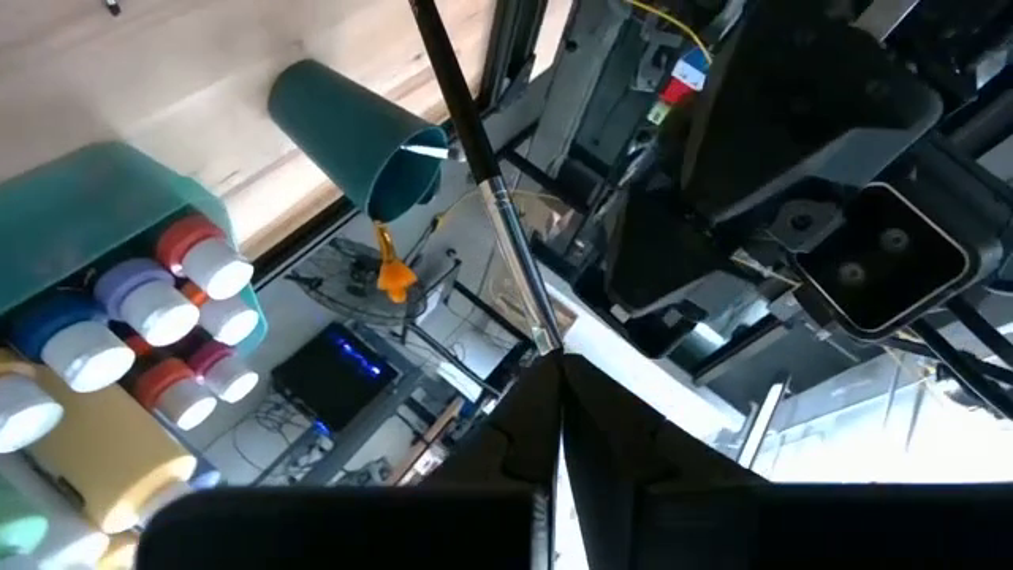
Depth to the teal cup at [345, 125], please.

33.1 cm or so.

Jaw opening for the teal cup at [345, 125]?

Somewhere near 6.5 cm.

